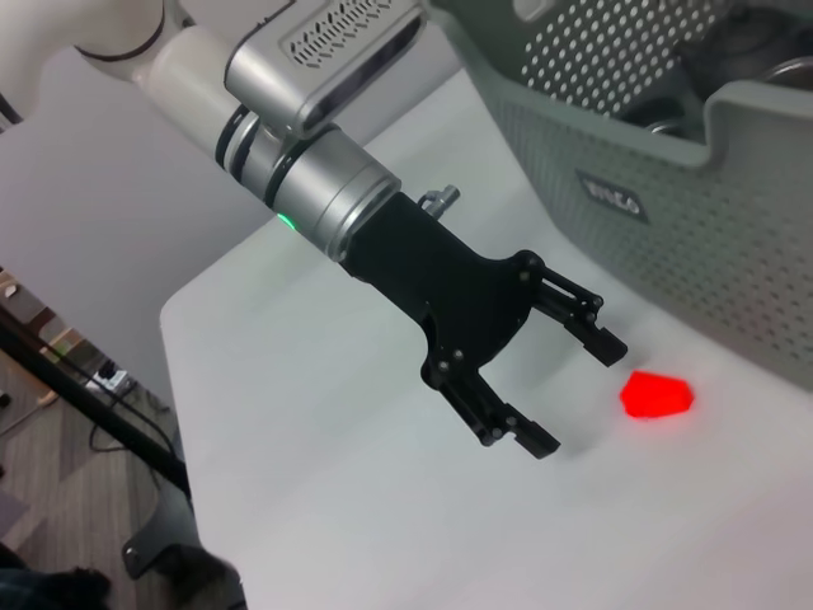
[request] Which side of centre would the red block at (656,395) appear on in a copy of this photo wrongly mirrored left-to-right twice, right or left?
a. left b. right
[reply] b
[request] Which way should the gripper drift, left or right, to steer clear of the red block at (656,395)?
a. left b. right
[reply] a
